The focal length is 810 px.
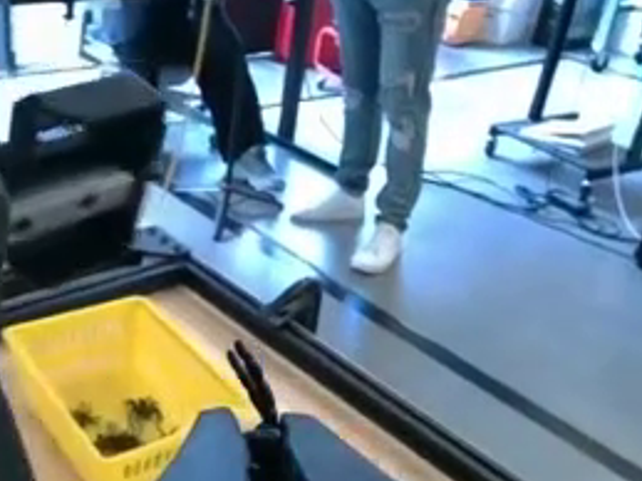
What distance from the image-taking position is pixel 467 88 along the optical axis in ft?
16.118

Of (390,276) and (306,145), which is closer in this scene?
(390,276)

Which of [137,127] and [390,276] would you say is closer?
[137,127]

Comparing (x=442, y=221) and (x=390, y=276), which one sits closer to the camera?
(x=390, y=276)

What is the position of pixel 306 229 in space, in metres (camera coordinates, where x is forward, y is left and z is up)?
(2.941, 0.065, 0.036)

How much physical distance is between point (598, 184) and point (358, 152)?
49.71 inches

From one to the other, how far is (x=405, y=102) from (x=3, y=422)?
8.599 feet

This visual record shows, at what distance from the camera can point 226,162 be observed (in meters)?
3.132

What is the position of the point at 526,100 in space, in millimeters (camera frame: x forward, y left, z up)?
(4788, -1112, 764)

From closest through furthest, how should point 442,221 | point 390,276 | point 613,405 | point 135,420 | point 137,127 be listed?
point 137,127, point 135,420, point 613,405, point 390,276, point 442,221

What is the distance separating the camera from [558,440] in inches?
80.12

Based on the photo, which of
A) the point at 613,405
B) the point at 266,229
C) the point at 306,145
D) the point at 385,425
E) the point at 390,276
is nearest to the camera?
the point at 385,425

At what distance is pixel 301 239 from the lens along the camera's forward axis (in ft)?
9.336

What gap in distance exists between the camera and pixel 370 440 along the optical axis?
0.580 m

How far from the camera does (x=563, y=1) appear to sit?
3879 mm

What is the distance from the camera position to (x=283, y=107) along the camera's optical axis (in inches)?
142.22

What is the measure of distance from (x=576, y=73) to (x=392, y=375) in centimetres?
321.9

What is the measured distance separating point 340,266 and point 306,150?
1.021 metres

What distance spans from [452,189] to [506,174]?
35.8 cm

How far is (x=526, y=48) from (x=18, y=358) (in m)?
5.681

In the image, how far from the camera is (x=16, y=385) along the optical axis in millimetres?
563

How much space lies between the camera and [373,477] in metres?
0.084

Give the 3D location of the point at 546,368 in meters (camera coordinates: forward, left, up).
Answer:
(2.325, -0.611, -0.359)
